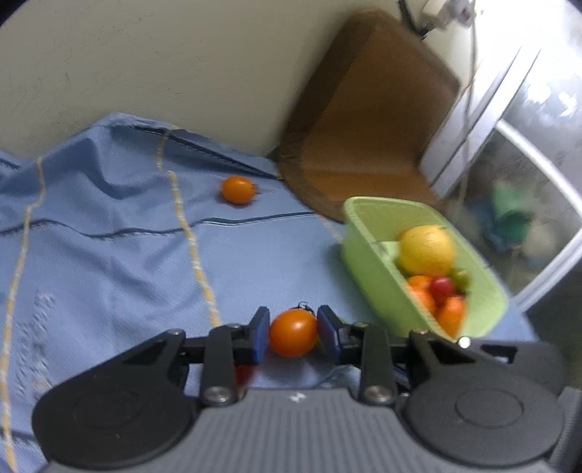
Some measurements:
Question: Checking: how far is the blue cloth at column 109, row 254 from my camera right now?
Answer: 16.2 centimetres.

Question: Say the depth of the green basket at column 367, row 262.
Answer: 22.2 centimetres.

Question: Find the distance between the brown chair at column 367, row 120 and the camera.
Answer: 36.6 centimetres.

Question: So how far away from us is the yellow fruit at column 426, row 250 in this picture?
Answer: 24.3 centimetres.

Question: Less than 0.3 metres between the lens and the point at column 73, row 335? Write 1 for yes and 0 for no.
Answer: 1

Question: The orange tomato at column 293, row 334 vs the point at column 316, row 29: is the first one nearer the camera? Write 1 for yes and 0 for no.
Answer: 1

